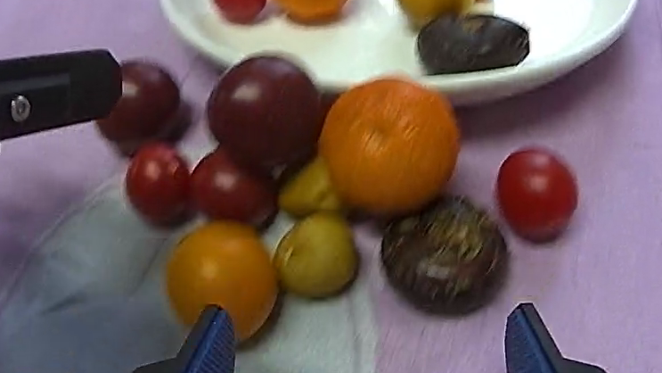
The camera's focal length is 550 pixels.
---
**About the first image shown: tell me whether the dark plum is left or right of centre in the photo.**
left

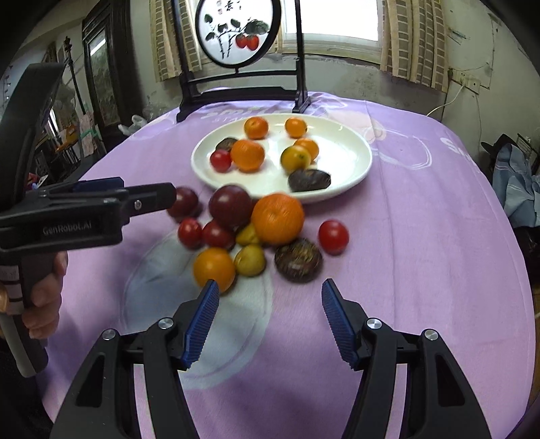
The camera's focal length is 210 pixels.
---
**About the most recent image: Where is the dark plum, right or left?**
left

